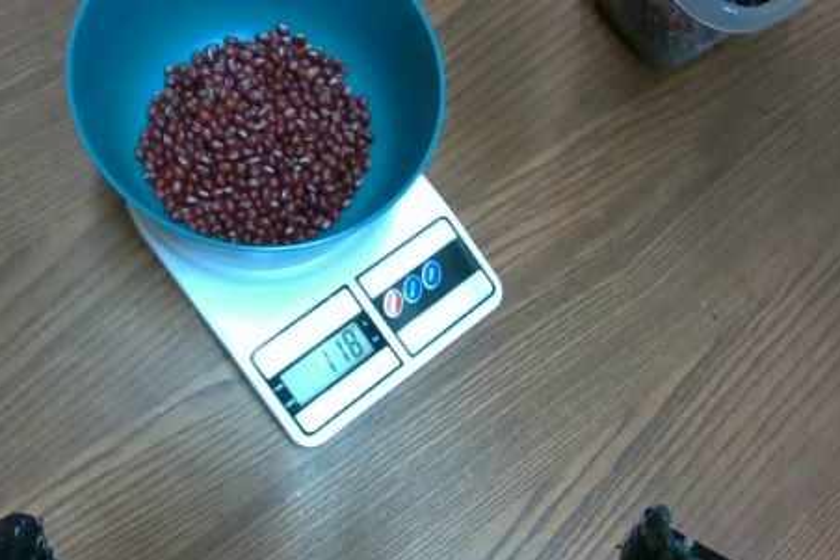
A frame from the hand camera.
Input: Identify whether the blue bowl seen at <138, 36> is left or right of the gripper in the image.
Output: Left.
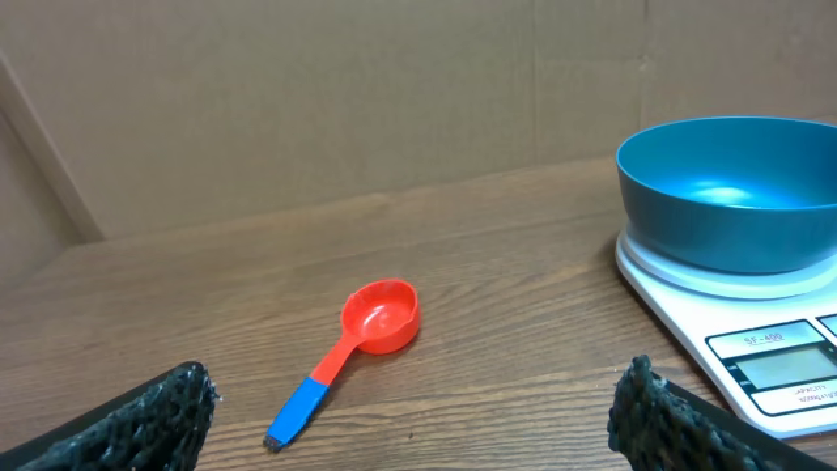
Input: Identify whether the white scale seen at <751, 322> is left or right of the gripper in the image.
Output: Right.
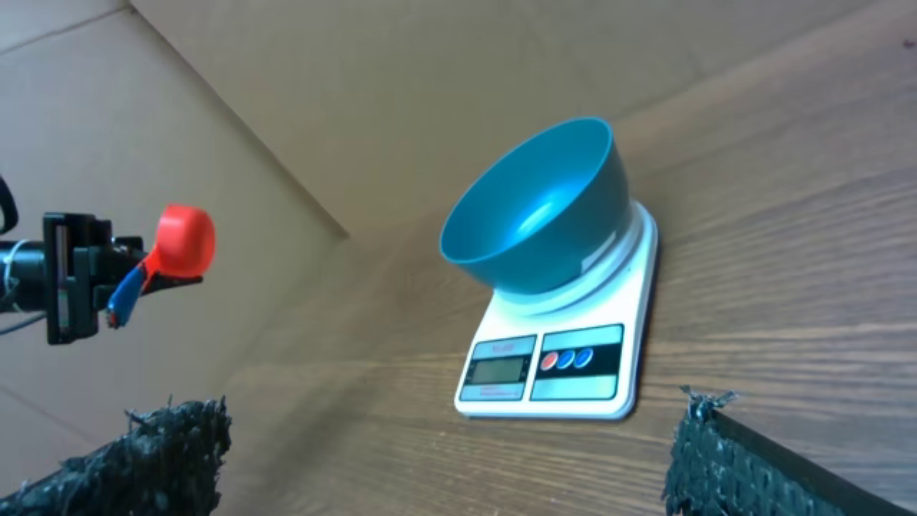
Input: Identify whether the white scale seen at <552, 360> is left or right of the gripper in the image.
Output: Right.
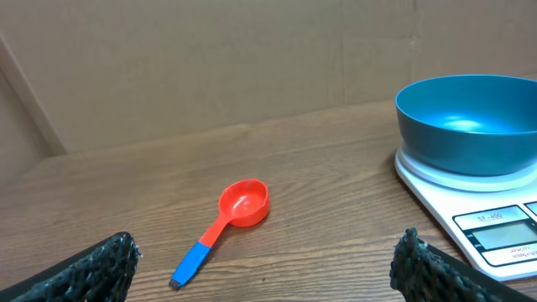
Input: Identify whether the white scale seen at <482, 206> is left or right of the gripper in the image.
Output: Right.
